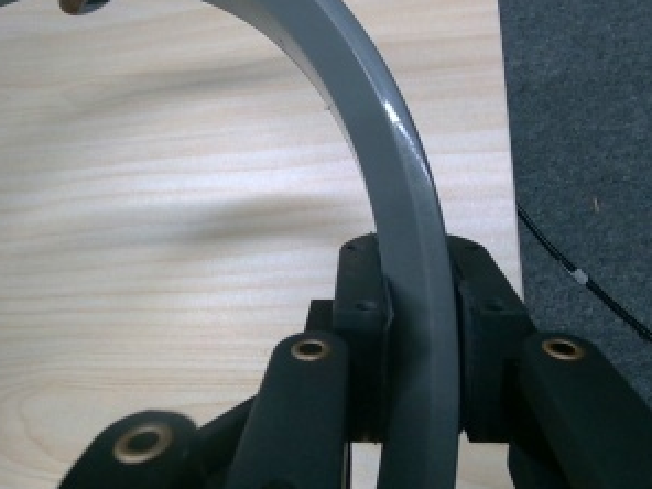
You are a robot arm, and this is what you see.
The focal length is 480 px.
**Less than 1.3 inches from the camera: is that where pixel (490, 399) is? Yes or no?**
No.

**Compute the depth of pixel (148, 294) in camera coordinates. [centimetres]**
About 22.3 centimetres from the camera.

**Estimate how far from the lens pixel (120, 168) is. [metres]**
Looks like 0.255 metres.

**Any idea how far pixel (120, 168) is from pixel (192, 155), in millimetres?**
Estimated: 41 millimetres.

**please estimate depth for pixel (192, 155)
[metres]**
0.245 metres.

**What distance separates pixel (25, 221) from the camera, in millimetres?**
The camera is 261 millimetres from pixel (25, 221).

